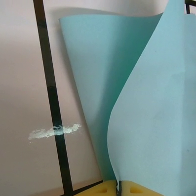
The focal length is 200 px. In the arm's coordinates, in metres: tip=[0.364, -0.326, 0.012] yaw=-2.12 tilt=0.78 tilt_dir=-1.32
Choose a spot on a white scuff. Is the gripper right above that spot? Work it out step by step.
White scuff: at (53, 131)
Where the gripper would land: (115, 189)
Error right in the picture ≈ -0.032 m
Error up in the picture ≈ 0.029 m
Picture right, in the arm's axes = (cos(yaw), sin(yaw)) = (cos(-2.12), sin(-2.12)) = (-0.522, -0.853)
Picture up, in the arm's axes = (-sin(yaw), cos(yaw)) = (0.853, -0.522)
Move = error right × picture right + error up × picture up = -0.032 × (-0.522, -0.853) + 0.029 × (0.853, -0.522) = (0.041, 0.012) m
New position = tip + move = (0.364, -0.326) + (0.041, 0.012) = (0.405, -0.314) m
Length of the move = √(0.041² + 0.012²) = 0.043 m
Lined up (within 0.02 m)? 0.043 ≥ 0.02, so no
